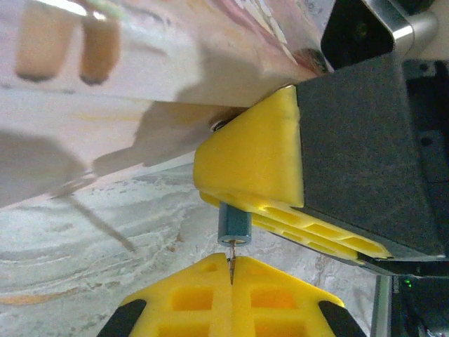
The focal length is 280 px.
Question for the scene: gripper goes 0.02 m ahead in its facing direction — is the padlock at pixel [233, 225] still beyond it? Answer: no
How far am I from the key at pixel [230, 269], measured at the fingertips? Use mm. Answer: 15
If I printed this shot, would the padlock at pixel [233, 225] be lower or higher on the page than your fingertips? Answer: higher
